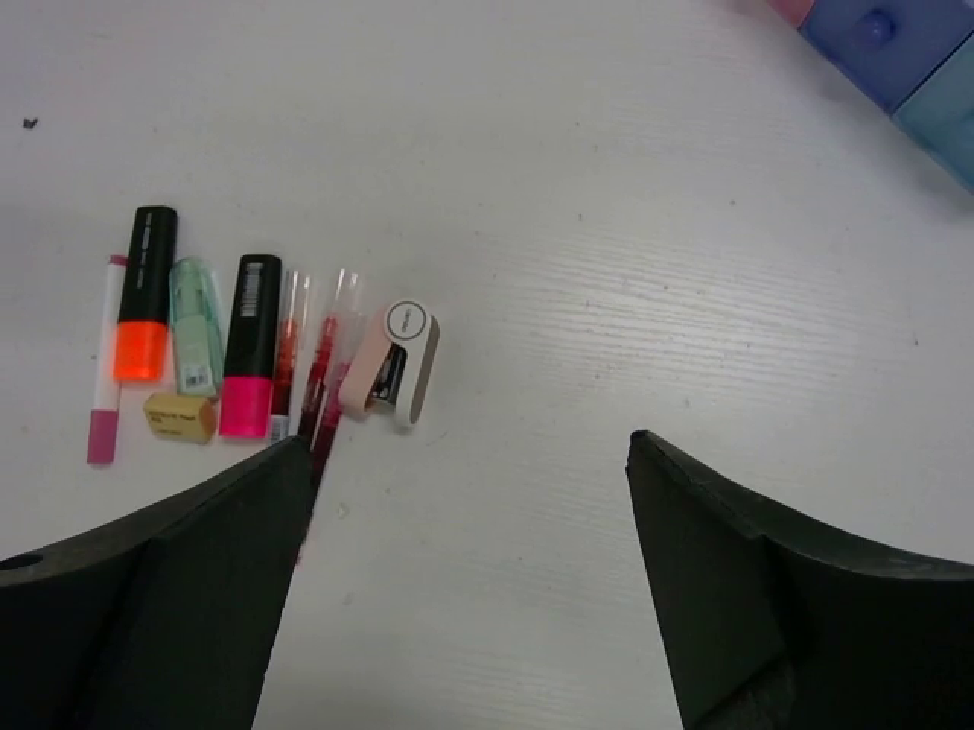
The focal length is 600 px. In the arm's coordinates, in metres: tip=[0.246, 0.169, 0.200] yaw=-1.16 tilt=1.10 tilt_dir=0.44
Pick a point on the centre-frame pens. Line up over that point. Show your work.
Centre-frame pens: at (312, 382)
Spot straight below the gripper: (505, 479)
Offset right in the picture ≈ -0.105 m
Offset up in the picture ≈ 0.054 m
Picture right, in the arm's axes = (cos(yaw), sin(yaw)) = (cos(-1.16), sin(-1.16)) = (0.399, -0.917)
Picture up, in the arm's axes = (-sin(yaw), cos(yaw)) = (0.917, 0.399)
Move = offset right × picture right + offset up × picture up = -0.105 × (0.399, -0.917) + 0.054 × (0.917, 0.399) = (0.008, 0.118) m
New position = tip + move = (0.246, 0.169) + (0.008, 0.118) = (0.254, 0.287) m
Length of the move = √(0.008² + 0.118²) = 0.118 m
Lined up before the move (within 0.02 m)? 0.118 ≥ 0.02, so no
